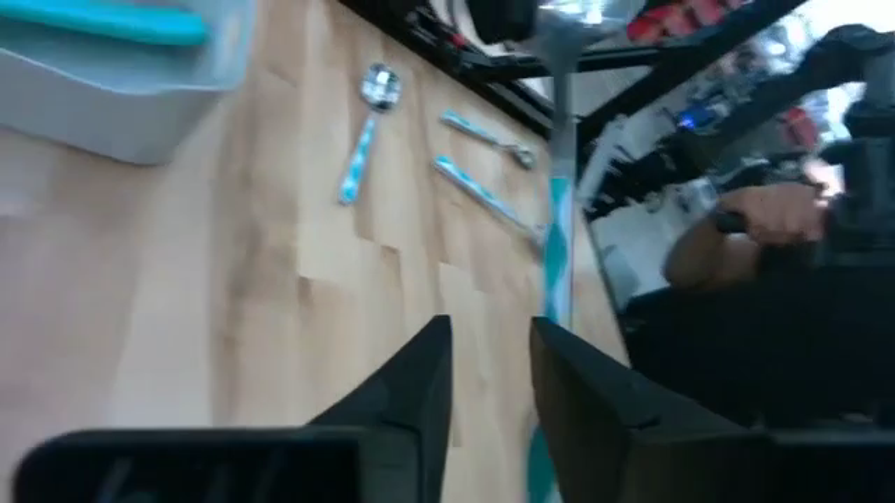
(1) The teal handle @ x=127, y=21 - up or down from the tool axis in the wrist image?
Solution: Up
(2) remaining TCP advance to the teal handle @ x=127, y=21? No need to be exact.
Solution: ~0.18 m
(3) State whether the teal handle @ x=127, y=21 appears left or right of the gripper.
Solution: Left
